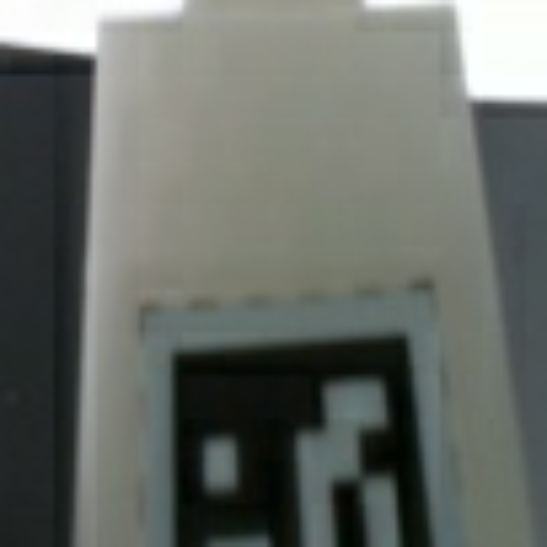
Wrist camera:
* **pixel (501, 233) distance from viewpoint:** 8.8 inches
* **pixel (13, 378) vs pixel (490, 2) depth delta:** 3.4 inches
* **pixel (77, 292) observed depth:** 8.7 inches
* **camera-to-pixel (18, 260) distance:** 8.4 inches
